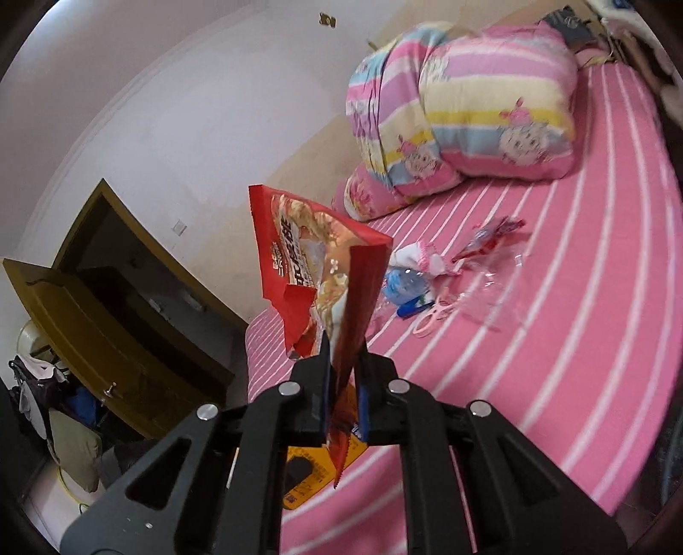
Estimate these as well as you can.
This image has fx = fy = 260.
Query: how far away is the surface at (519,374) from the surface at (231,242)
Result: 171.0 centimeters
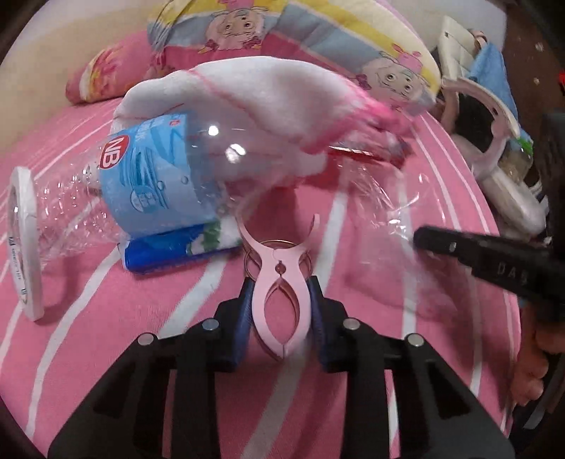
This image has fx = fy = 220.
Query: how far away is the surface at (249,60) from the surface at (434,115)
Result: 103.7 centimeters
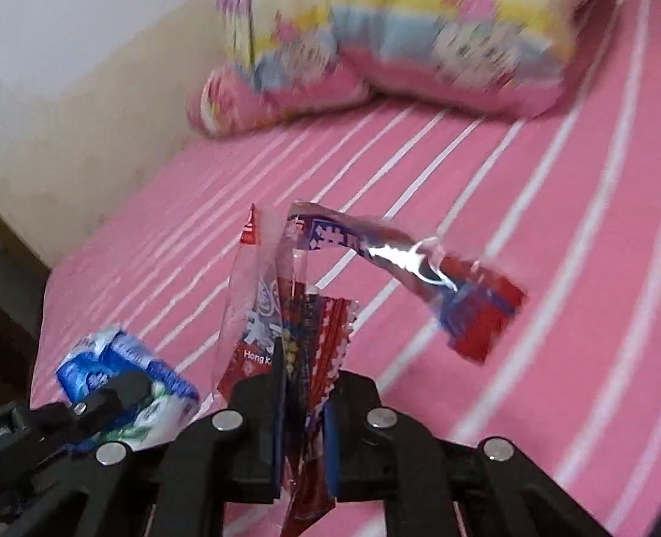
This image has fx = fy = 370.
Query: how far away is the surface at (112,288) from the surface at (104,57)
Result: 126.7 centimeters
